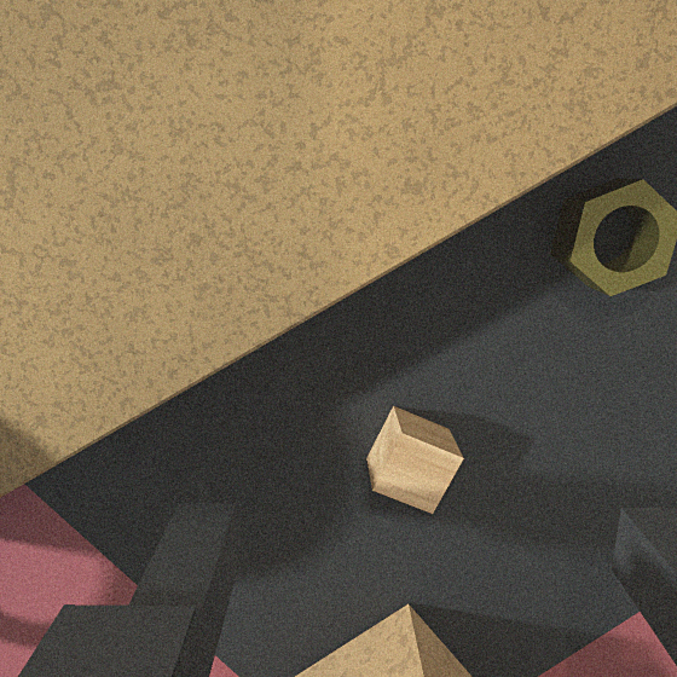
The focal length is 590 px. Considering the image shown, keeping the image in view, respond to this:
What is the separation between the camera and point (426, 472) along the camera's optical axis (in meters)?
0.16

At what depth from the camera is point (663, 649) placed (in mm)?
203

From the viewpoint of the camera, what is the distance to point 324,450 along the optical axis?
17.7 cm

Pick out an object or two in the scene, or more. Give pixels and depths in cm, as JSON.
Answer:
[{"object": "block", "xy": [414, 459], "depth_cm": 15.8}, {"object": "nut", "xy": [642, 243], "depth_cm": 15.6}]

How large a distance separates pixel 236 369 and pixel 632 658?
0.558ft

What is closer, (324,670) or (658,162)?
(658,162)

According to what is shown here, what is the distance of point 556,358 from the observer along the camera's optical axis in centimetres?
17.1

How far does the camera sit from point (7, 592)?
0.616 feet

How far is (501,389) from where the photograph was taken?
17.3 centimetres

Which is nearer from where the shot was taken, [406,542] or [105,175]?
[105,175]

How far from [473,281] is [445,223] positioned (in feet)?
0.18

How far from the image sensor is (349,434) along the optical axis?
0.576 ft

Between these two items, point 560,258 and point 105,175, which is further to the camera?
point 560,258

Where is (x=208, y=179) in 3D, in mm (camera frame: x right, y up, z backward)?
(-24, 30, -109)

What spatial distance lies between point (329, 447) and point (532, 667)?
0.11 m

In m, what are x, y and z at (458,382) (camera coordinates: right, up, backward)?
(0.035, -0.013, -0.172)

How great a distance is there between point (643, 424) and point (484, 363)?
2.13 inches

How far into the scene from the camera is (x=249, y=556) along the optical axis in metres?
0.19
